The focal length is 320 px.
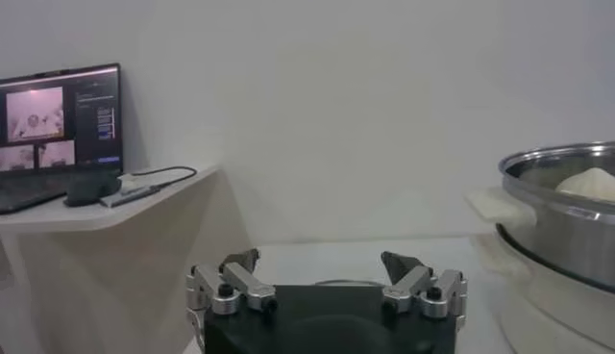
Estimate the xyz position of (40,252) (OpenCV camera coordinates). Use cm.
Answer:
(-77.0, 21.2, 89.8)

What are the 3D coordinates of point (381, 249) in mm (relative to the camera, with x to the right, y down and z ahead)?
(150, 148, 660)

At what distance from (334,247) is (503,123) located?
1.390ft

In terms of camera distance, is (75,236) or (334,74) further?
(75,236)

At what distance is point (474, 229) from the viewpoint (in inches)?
26.24

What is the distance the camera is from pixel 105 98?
0.73 meters

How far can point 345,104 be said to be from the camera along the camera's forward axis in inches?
26.35

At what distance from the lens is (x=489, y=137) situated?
0.63m

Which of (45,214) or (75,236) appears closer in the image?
(45,214)

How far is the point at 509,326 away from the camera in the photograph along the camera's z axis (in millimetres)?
373

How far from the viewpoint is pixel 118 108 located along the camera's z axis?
73.4 centimetres

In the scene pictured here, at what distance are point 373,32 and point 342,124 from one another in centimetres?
19.3

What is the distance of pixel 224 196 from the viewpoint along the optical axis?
0.76m

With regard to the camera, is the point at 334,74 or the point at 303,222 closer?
the point at 334,74

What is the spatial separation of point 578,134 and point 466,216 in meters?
0.26

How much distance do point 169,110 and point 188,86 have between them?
2.98 inches

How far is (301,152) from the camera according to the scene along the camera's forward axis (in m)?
0.70

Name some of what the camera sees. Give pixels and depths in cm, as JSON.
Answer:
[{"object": "steamer wall", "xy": [568, 221], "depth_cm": 26.3}, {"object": "laptop", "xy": [59, 125], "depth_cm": 75.1}]
